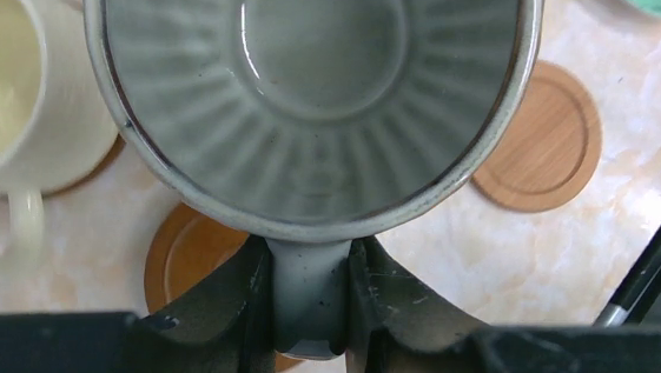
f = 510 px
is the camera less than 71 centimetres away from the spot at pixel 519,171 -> Yes.
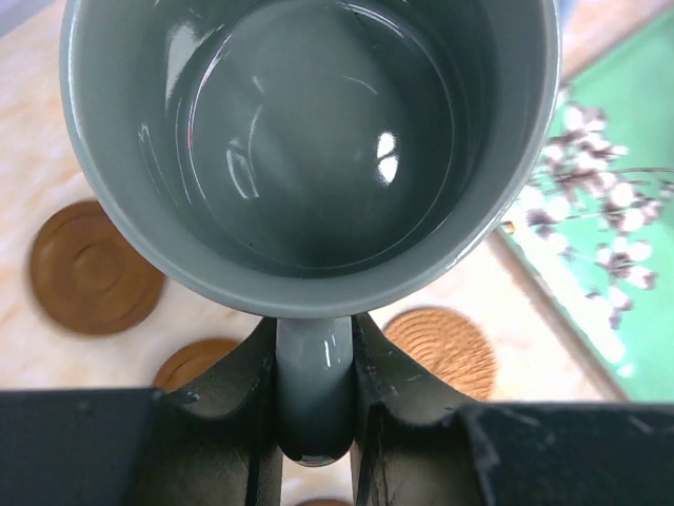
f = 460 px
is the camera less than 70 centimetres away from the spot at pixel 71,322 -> Yes.
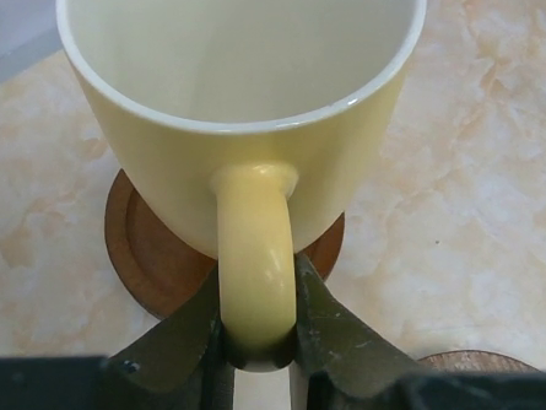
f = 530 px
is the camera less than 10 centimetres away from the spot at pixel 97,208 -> No.
